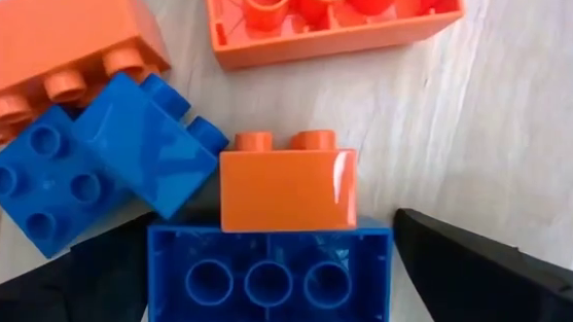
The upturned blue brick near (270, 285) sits 3.0cm from the gripper's fingertips.
